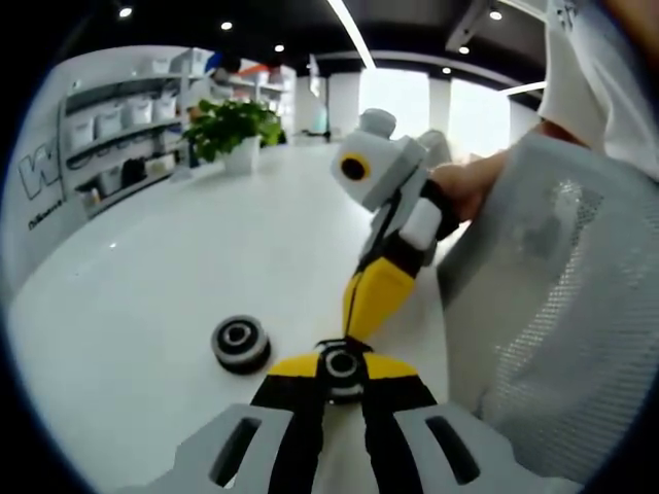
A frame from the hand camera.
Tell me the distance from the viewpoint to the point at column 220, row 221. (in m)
approximately 0.341 metres
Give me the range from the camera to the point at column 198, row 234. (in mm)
approximately 303 millimetres
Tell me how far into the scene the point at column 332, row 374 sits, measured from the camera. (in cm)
approximately 11.0 centimetres
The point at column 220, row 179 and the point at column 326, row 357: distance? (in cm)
approximately 73.0 centimetres
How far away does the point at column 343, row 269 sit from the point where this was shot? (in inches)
approximately 9.1 inches
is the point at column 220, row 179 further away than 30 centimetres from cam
yes
